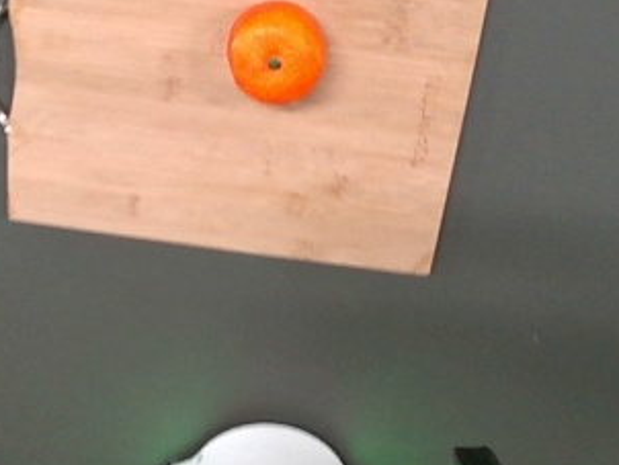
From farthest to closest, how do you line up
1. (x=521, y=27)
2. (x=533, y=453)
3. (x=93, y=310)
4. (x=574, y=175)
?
(x=533, y=453)
(x=93, y=310)
(x=574, y=175)
(x=521, y=27)

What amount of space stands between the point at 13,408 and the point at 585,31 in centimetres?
54.9

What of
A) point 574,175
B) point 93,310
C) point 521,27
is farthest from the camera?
point 93,310

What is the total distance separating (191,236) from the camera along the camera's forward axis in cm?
61.0

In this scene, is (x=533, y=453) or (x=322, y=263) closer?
(x=322, y=263)

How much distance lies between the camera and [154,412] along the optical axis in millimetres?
678

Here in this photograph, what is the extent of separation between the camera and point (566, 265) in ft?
2.06

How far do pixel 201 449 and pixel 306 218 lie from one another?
0.24 m

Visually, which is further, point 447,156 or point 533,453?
point 533,453

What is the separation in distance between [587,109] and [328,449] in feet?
1.15

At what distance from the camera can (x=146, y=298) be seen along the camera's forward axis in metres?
0.64

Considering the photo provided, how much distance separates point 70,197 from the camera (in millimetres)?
598

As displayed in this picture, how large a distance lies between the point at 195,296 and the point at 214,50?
0.20 metres

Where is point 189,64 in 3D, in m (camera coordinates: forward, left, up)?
(0.560, 0.086, 0.120)

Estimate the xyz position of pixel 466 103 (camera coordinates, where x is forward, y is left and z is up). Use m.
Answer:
(0.578, -0.113, 0.094)

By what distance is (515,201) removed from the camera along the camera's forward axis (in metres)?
0.61

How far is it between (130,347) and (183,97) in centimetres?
21.9

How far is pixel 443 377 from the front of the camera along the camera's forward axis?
0.67 metres

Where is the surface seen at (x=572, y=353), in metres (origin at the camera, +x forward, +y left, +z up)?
(0.657, -0.213, -0.098)

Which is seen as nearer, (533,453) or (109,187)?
(109,187)

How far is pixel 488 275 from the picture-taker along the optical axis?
632mm

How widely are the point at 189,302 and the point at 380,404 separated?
0.597 feet

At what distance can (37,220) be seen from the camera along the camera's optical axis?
1.987 feet
